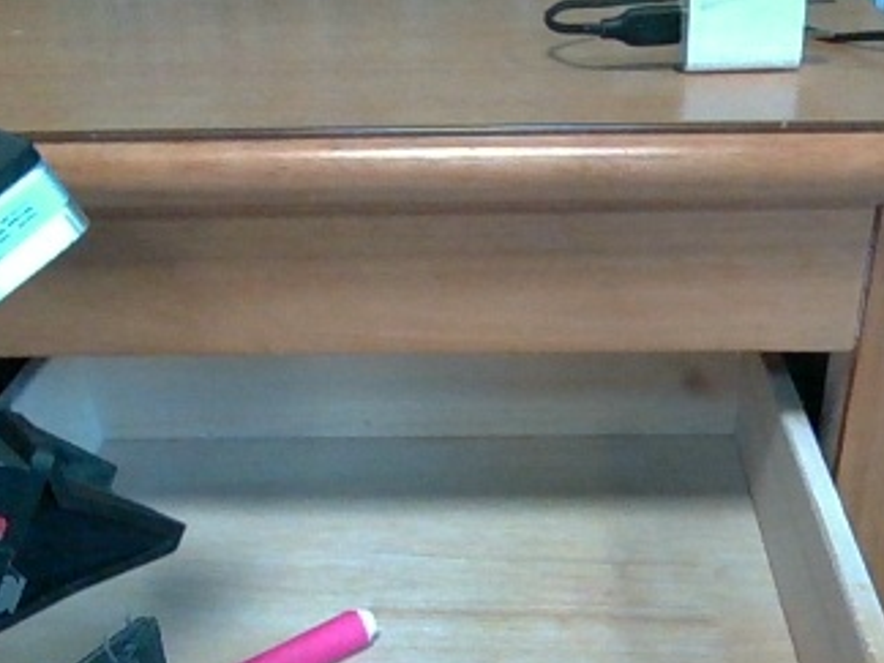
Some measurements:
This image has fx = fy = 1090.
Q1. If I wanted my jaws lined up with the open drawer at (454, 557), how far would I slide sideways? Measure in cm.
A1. 3.3 cm left.

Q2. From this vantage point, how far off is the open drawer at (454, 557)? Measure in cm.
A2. 49.3 cm.

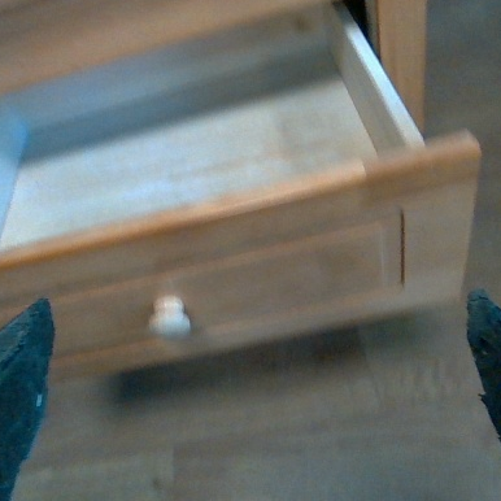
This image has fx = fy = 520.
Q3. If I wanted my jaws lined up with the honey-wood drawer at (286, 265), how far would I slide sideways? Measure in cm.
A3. 3.7 cm right.

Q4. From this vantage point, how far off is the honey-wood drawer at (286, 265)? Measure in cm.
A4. 30.3 cm.

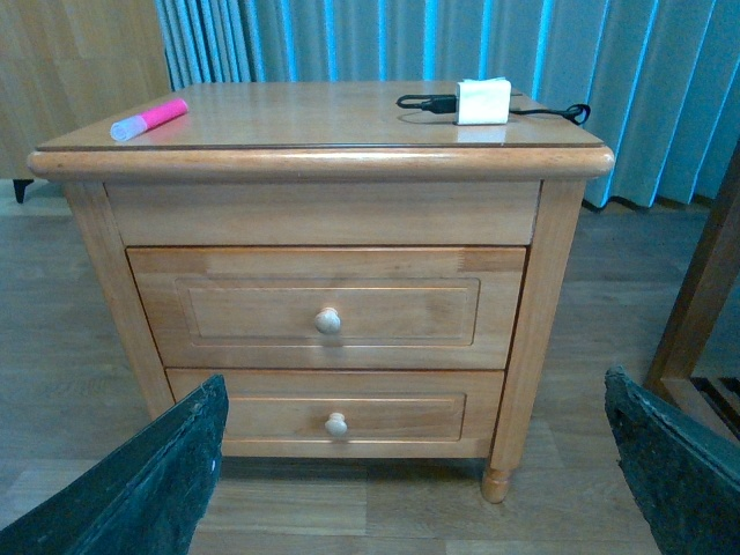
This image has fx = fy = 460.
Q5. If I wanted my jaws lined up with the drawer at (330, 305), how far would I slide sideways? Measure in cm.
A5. 4.9 cm left.

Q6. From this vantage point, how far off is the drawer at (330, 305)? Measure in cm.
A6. 45.1 cm.

